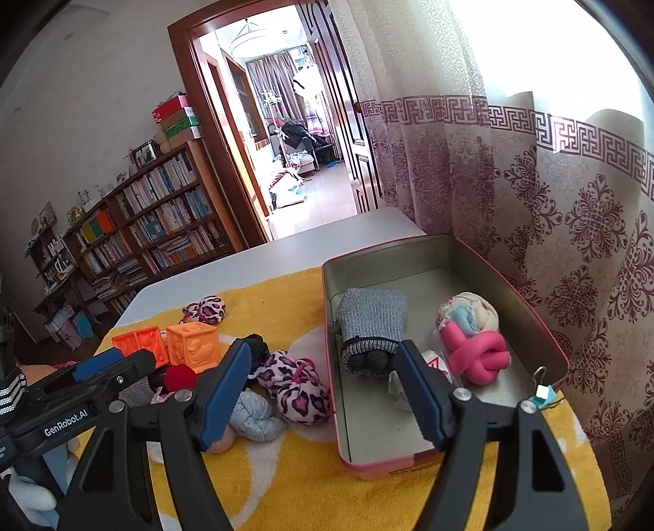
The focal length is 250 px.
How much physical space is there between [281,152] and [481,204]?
3.994 meters

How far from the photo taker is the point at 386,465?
4.43 inches

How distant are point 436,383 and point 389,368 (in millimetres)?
123

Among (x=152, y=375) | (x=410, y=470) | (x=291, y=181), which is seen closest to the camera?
(x=410, y=470)

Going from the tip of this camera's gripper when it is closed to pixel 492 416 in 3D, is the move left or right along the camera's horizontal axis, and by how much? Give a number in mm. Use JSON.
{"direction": "right", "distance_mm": 57}

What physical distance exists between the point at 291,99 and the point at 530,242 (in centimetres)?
466.2

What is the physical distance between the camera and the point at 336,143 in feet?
13.827

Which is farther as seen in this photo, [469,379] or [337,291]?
[337,291]

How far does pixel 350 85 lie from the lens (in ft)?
2.913

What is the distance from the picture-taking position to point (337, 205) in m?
2.693

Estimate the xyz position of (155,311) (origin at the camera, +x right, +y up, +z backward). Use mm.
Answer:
(-391, -76, -491)

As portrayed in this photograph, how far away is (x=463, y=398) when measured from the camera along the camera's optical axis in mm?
68

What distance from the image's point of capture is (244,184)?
1.613m

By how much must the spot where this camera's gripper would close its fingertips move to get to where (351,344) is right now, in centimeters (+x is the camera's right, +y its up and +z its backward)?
(2.3, -1.9, -7.4)

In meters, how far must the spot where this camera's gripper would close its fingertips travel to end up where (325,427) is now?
0.117

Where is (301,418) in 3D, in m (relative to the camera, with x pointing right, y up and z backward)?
(-0.017, -0.116, -0.184)

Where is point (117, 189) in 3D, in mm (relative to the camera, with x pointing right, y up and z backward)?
(-1463, 636, -1260)

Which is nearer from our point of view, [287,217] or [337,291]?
[337,291]

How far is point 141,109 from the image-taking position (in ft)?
3.598

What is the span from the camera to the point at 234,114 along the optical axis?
221.5 cm

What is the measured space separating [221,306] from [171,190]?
4.757 feet

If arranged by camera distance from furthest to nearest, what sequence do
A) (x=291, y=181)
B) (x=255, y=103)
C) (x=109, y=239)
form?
(x=255, y=103) > (x=291, y=181) > (x=109, y=239)

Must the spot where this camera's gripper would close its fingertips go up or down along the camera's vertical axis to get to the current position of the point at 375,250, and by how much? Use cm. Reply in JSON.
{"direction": "up", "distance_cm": 7.2}

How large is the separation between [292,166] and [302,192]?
740 millimetres

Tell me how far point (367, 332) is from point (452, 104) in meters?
0.351

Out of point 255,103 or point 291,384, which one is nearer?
point 291,384

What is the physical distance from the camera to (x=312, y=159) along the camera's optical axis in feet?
13.224
